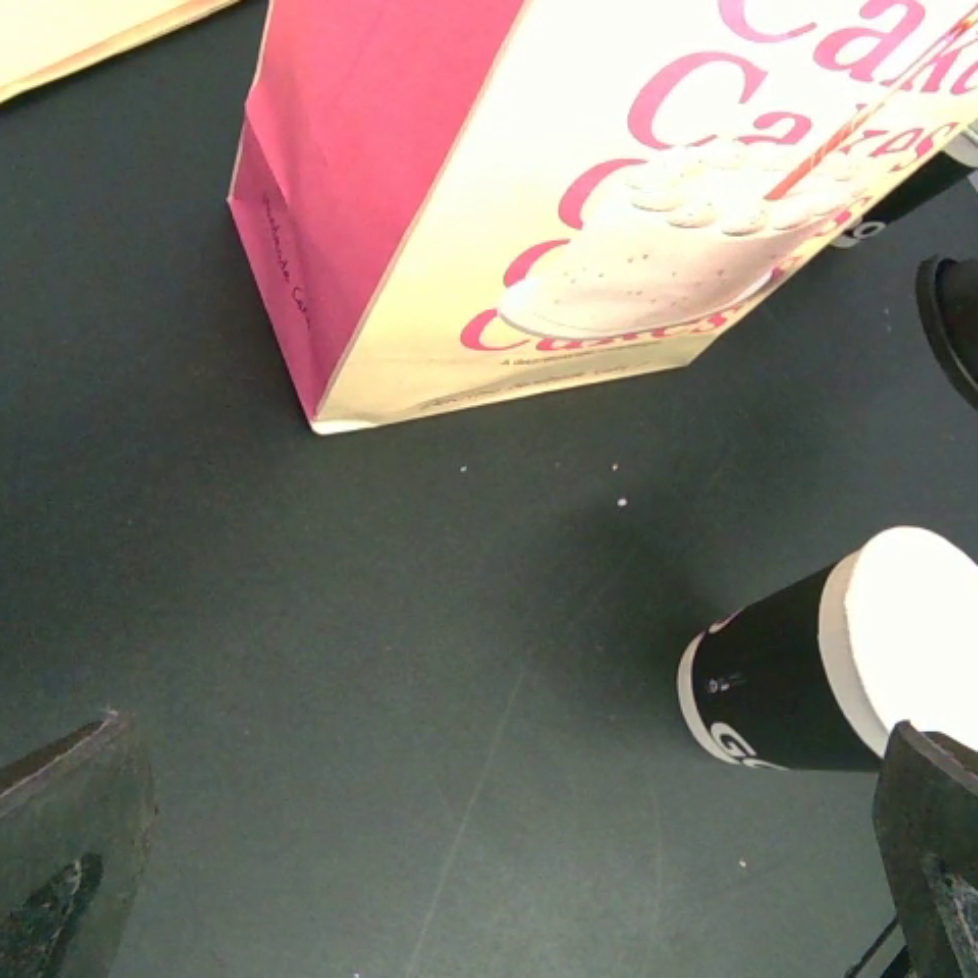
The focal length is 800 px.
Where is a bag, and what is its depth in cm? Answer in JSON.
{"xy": [498, 198], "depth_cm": 21.2}
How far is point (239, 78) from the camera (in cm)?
36.0
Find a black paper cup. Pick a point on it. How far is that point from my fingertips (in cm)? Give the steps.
Where the fingertips would meet: pixel (516, 771), depth ≈ 9.6 cm
Black paper cup: pixel (901, 632), depth ≈ 26.5 cm
Forward = object depth - fingertip depth = 26.5 - 9.6 = 16.9 cm
Right of the fingertips ≈ 12.9 cm
Down from the fingertips ≈ 1.3 cm
Distance = √(forward² + right² + down²) = √(16.9² + 12.9² + 1.3²) = 21.3 cm
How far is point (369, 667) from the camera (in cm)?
29.2
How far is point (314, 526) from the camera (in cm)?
30.2
